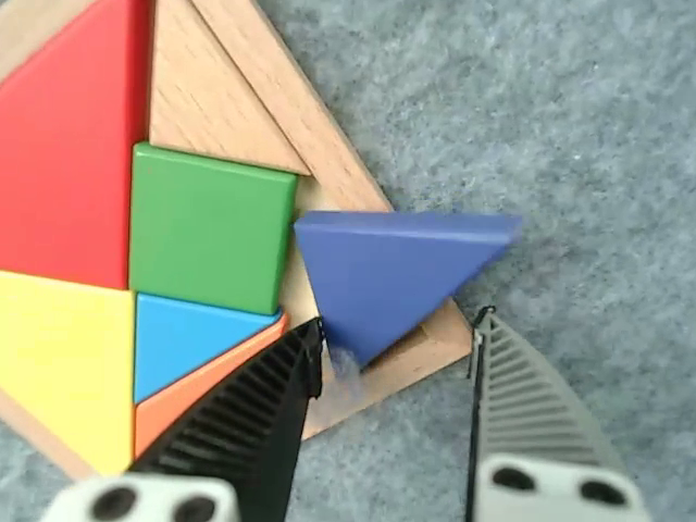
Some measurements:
How wide does the green square measure? Measure in mm. Return JSON. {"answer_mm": 35}
